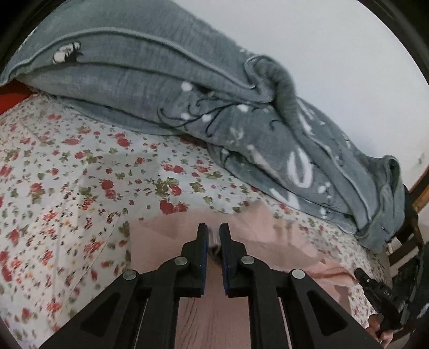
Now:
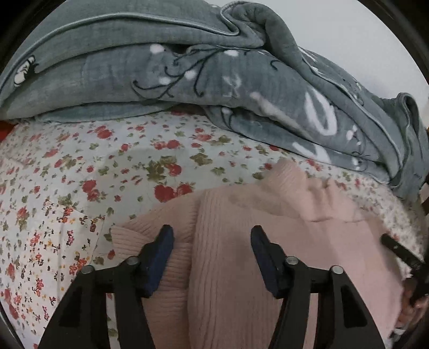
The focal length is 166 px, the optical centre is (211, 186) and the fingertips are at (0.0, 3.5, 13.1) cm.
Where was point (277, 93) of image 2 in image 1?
[267, 149]
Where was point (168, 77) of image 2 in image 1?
[189, 114]
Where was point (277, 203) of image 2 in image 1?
[247, 233]
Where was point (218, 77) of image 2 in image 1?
[227, 126]
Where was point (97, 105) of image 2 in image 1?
[121, 113]
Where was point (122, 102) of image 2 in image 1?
[144, 119]
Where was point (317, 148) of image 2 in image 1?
[290, 195]
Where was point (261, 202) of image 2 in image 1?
[236, 229]
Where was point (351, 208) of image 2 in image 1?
[308, 249]
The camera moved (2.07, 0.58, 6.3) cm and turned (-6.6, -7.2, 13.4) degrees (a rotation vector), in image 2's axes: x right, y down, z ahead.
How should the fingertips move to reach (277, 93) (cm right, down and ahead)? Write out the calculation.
In image 1: (267, 149)
Lens distortion: too large to triangulate
Depth by eye: about 18.6 cm
Right of the camera: about 8.9 cm
Down from the camera: about -12.6 cm
Offset = (right, down, depth) - fingertips = (8.9, -12.6, 18.6) - (0.0, 3.5, 13.1) = (8.9, -16.1, 5.5) cm
Between the fingers? no
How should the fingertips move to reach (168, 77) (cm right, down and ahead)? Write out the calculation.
In image 1: (189, 114)
Lens distortion: too large to triangulate
Depth by eye: about 17.7 cm
Right of the camera: about -5.7 cm
Down from the camera: about -14.3 cm
Offset = (right, down, depth) - fingertips = (-5.7, -14.3, 17.7) - (0.0, 3.5, 13.1) = (-5.7, -17.8, 4.6) cm
Between the fingers? no
